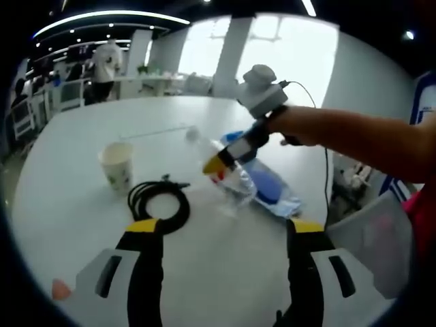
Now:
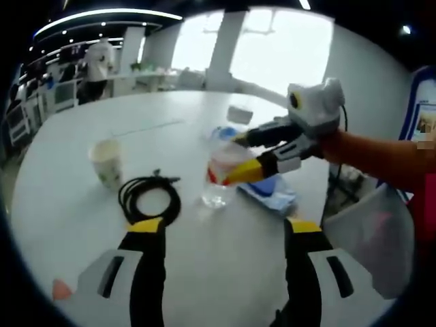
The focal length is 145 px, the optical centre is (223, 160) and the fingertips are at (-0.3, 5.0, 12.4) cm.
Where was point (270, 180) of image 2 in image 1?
[275, 188]
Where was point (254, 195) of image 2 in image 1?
[261, 202]
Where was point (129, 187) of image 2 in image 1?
[138, 190]
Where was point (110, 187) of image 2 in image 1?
[119, 189]
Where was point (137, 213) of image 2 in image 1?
[147, 217]
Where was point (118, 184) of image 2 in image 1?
[127, 187]
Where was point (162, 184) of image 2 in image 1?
[171, 189]
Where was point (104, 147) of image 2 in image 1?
[115, 149]
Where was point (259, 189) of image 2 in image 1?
[266, 196]
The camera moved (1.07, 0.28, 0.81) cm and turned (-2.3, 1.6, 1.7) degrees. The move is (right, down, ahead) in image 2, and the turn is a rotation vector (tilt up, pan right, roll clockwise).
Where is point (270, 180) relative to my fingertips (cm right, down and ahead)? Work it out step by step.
Match in image 1: (275, 188)
Lens distortion: small
Corrected for the turn = (275, 188) rotated by (2.3, -1.6, -1.7) degrees = (271, 180)
Shift in x = 271 − 270 = 1 px, too small to triangulate
Estimated depth ≈ 32.8 cm
Right of the camera ≈ 10.9 cm
Down from the camera ≈ 4.8 cm
From the fingertips = (right, down, depth) − fingertips = (10.9, 4.8, 32.8) − (-0.3, 5.0, 12.4) = (11.2, -0.2, 20.4) cm
Would the fingertips close on that exact spot? no
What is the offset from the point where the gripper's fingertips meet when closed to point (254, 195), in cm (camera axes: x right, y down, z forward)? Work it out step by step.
Match in image 1: (261, 202)
Lens distortion: small
Corrected for the turn = (261, 202) rotated by (2.3, -1.6, -1.7) degrees = (257, 194)
Shift in x = 257 − 254 = 3 px, too small to triangulate
Estimated depth ≈ 28.5 cm
Right of the camera ≈ 6.2 cm
Down from the camera ≈ 7.1 cm
From the fingertips = (right, down, depth) − fingertips = (6.2, 7.1, 28.5) − (-0.3, 5.0, 12.4) = (6.5, 2.1, 16.1) cm
Would the fingertips close on that exact spot? no
